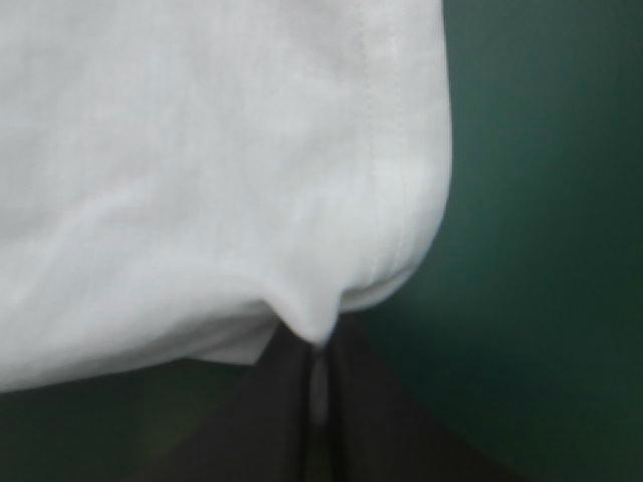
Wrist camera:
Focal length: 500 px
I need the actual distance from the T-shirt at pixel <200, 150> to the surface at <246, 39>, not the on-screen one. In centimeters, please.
About 2.8 centimeters.
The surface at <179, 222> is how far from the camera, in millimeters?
About 115 millimeters.
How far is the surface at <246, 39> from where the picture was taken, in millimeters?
About 115 millimeters.
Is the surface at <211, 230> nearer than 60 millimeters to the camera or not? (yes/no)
No.
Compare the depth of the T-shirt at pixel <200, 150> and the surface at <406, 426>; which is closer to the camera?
The surface at <406, 426>.
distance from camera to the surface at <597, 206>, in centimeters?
About 11.6 centimeters.
